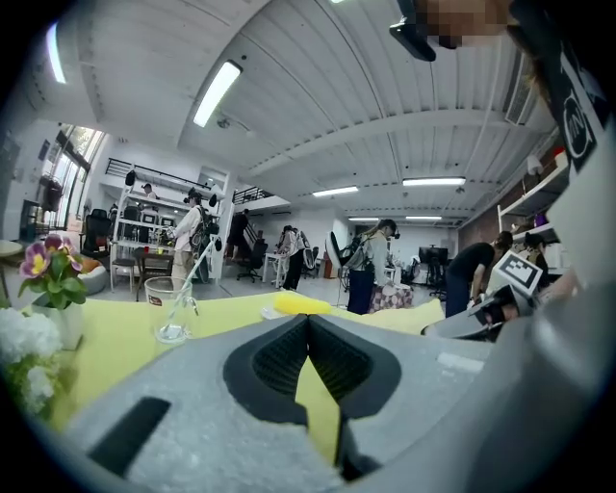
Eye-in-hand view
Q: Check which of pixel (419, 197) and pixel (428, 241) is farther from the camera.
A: pixel (428, 241)
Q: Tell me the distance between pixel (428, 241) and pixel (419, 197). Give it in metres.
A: 1.96
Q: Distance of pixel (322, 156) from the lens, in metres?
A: 2.75
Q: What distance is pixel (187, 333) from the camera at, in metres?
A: 0.19
